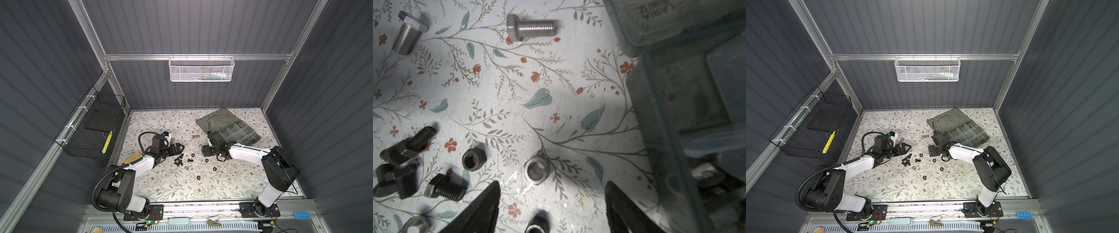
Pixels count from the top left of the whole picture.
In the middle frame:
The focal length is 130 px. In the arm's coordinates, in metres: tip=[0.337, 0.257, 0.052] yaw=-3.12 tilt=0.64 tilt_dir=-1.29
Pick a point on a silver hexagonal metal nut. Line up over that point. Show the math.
Silver hexagonal metal nut: pixel (535, 170)
Spot straight below the gripper: (558, 171)
Error right in the image ≈ -0.024 m
Error up in the image ≈ 0.002 m
Image right, in the arm's axes = (cos(yaw), sin(yaw)) = (cos(-3.12), sin(-3.12)) = (-1.000, -0.022)
Image up, in the arm's axes = (-sin(yaw), cos(yaw)) = (0.022, -1.000)
Move = error right · image right + error up · image up = -0.024 · (-1.000, -0.022) + 0.002 · (0.022, -1.000) = (0.024, -0.001) m
Target = tip + move = (0.337, 0.257) + (0.024, -0.001) = (0.361, 0.256) m
Length of the move = √(0.024² + (-0.001)²) = 0.024 m
Lined up before the move (within 0.02 m)? 0.024 ≥ 0.02, so no
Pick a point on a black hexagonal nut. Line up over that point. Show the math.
Black hexagonal nut: pixel (537, 225)
Spot straight below the gripper: (558, 171)
Error right in the image ≈ -0.020 m
Error up in the image ≈ -0.044 m
Image right, in the arm's axes = (cos(yaw), sin(yaw)) = (cos(-3.12), sin(-3.12)) = (-1.000, -0.022)
Image up, in the arm's axes = (-sin(yaw), cos(yaw)) = (0.022, -1.000)
Move = error right · image right + error up · image up = -0.020 · (-1.000, -0.022) + (-0.044) · (0.022, -1.000) = (0.019, 0.044) m
Target = tip + move = (0.337, 0.257) + (0.019, 0.044) = (0.356, 0.301) m
Length of the move = √(0.019² + 0.044²) = 0.048 m
Lined up before the move (within 0.02 m)? 0.048 ≥ 0.02, so no
